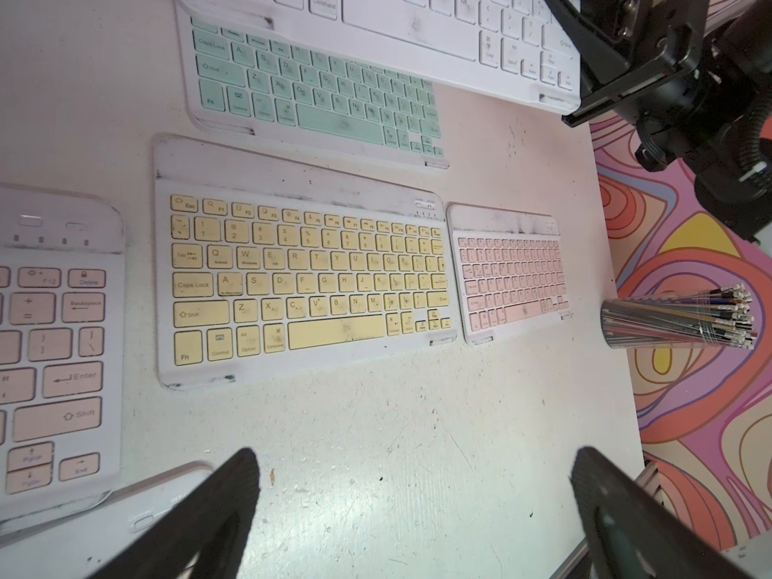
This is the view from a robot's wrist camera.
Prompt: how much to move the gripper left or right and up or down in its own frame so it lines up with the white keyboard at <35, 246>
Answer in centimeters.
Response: 19.1 centimeters left / 3.1 centimeters up

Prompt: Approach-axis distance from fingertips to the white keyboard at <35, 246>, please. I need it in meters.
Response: ~0.091 meters

